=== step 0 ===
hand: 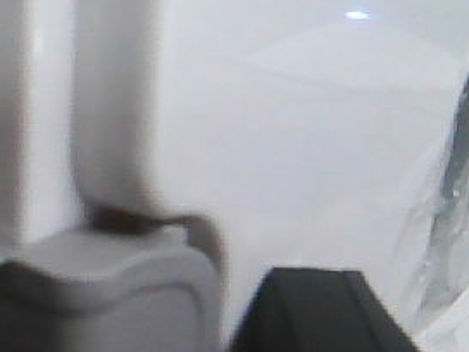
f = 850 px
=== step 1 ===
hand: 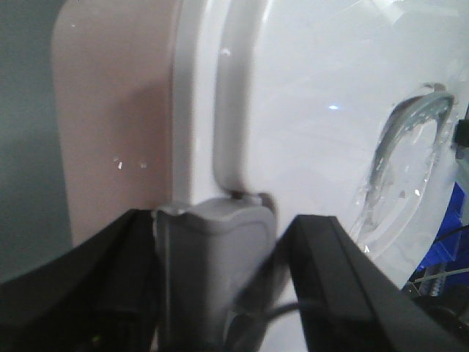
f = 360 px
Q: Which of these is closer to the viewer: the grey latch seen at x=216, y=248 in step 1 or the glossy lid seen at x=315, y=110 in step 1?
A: The grey latch is nearer the lens.
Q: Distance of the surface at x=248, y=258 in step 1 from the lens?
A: The camera is 98 mm from the surface at x=248, y=258 in step 1.
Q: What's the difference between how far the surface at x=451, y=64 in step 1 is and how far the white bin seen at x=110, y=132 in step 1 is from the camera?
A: That's about 109 mm.
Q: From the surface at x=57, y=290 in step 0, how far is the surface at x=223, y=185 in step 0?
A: Best guess: 29 mm.
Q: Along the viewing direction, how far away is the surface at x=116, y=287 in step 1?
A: The depth is 78 mm.
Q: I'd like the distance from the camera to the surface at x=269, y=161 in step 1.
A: The camera is 103 mm from the surface at x=269, y=161 in step 1.
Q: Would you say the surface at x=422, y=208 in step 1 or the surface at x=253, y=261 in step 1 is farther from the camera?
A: The surface at x=422, y=208 in step 1.
